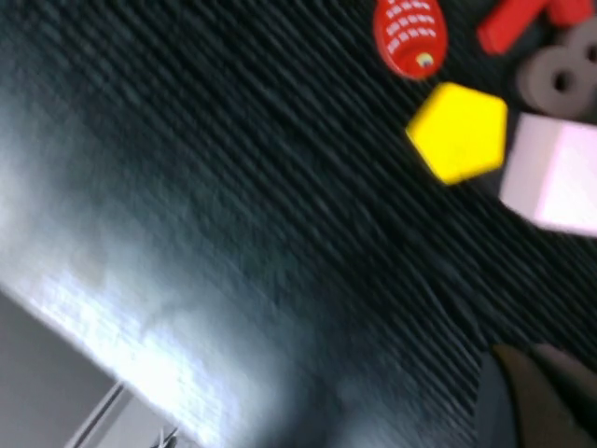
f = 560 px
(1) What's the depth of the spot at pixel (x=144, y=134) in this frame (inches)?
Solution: About 8.7 in.
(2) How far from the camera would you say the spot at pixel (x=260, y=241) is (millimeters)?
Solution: About 236 mm.
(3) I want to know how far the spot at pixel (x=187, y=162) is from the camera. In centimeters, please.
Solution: About 22.5 cm.
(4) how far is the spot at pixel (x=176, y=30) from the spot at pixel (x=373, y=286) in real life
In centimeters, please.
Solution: About 13.0 cm.
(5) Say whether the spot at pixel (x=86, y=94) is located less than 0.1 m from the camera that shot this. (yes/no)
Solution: No.
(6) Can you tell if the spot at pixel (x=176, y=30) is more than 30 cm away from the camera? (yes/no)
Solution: No.
